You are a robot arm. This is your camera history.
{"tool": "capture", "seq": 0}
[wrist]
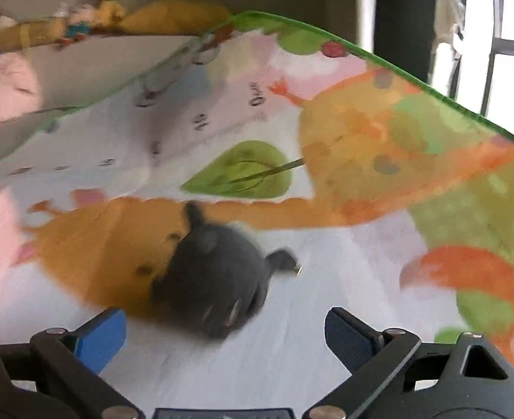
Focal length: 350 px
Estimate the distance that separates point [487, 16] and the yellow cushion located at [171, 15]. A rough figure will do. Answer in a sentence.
The real-world distance between point [487, 16] and the yellow cushion located at [171, 15] is approximately 104 in.

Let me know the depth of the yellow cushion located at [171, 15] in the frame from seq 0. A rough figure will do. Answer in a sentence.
In camera coordinates, the yellow cushion located at [171, 15] in the frame from seq 0 has a depth of 42 in.

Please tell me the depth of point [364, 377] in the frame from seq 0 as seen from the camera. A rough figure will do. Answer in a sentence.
The image puts point [364, 377] in the frame from seq 0 at a depth of 3 in.

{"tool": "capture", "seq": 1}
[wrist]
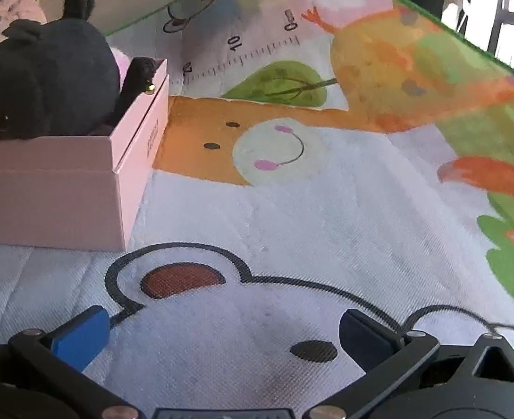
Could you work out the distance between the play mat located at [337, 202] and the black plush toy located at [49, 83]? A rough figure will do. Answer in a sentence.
The Euclidean distance from the play mat located at [337, 202] to the black plush toy located at [49, 83] measures 8 in.

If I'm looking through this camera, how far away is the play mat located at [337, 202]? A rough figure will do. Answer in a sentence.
The camera's distance to the play mat located at [337, 202] comes out to 10 in.

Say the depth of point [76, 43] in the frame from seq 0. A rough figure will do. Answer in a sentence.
The camera sees point [76, 43] in the frame from seq 0 at a depth of 43 in.

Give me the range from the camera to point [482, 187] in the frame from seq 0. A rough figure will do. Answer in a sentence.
The camera is separated from point [482, 187] in the frame from seq 0 by 15 in.

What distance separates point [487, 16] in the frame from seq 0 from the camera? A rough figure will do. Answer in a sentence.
Measured from the camera, point [487, 16] in the frame from seq 0 is 85 in away.

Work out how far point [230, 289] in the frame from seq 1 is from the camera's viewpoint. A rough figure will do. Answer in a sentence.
Point [230, 289] in the frame from seq 1 lies at roughly 7 in from the camera.

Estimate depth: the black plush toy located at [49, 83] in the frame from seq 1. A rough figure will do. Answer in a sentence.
Seen from the camera, the black plush toy located at [49, 83] in the frame from seq 1 lies at a depth of 5 in.

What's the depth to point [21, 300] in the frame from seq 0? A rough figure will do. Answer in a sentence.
Point [21, 300] in the frame from seq 0 sits 9 in from the camera.

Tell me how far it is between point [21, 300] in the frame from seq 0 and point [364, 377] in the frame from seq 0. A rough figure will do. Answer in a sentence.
The actual distance between point [21, 300] in the frame from seq 0 and point [364, 377] in the frame from seq 0 is close to 11 in.

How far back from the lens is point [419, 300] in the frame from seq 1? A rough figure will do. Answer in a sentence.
Judging by eye, point [419, 300] in the frame from seq 1 is 7 in from the camera.

